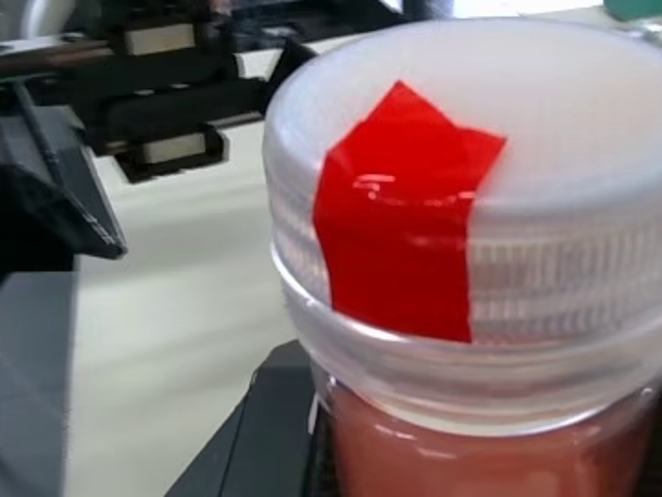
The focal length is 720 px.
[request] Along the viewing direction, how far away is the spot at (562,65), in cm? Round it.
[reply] I'd estimate 7 centimetres.
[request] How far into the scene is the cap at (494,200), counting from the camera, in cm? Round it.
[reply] I'd say 5 centimetres.
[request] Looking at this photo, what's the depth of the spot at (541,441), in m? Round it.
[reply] About 0.06 metres.
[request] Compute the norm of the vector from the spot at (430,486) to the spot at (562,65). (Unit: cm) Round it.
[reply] Just about 4 centimetres.
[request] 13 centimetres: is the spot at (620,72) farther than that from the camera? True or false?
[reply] false
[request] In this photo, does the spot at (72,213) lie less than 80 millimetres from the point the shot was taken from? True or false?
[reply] false
